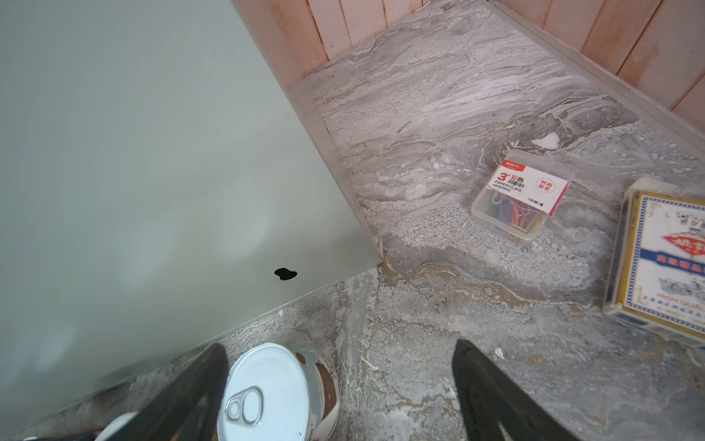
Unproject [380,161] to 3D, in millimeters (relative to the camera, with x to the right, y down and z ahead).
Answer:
(55, -62, 305)

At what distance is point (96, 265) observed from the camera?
0.440 feet

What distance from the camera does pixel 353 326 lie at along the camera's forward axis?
0.231 metres

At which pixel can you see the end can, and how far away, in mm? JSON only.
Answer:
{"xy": [267, 394], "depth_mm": 174}

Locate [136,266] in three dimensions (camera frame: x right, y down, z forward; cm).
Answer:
(-11.6, 2.8, 14.4)

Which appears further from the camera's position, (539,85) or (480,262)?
(539,85)

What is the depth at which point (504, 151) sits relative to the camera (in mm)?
252

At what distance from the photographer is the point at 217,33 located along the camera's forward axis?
0.073 meters

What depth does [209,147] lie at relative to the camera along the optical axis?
0.328 ft

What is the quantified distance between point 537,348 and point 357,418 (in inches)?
5.72

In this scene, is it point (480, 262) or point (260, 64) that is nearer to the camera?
point (260, 64)

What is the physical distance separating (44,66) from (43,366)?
0.284 metres

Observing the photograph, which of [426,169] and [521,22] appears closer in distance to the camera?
[426,169]

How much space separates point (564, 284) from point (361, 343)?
0.167 m

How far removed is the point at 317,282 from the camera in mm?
237

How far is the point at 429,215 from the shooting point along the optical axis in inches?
9.89

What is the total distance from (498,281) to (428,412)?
11.1 centimetres

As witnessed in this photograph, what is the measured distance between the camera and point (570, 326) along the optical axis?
0.178m
